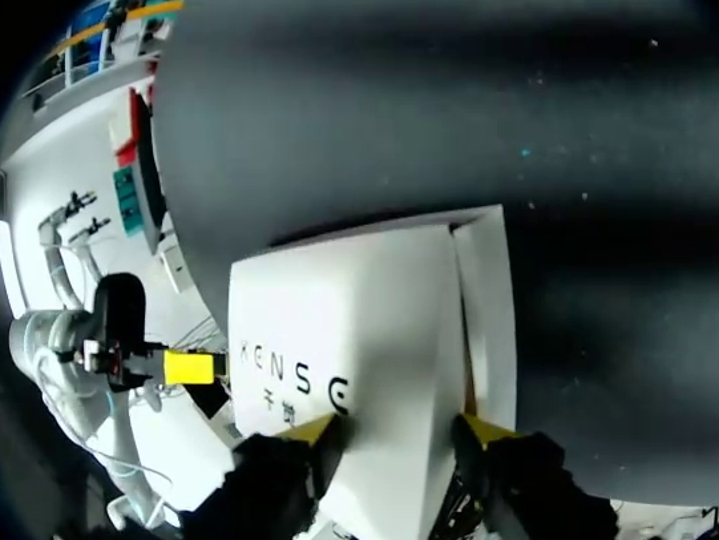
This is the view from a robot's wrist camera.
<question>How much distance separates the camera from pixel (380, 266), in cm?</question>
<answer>10cm</answer>
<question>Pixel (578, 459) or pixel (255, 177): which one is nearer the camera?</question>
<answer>Pixel (578, 459)</answer>
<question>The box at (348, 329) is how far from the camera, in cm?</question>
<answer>11cm</answer>
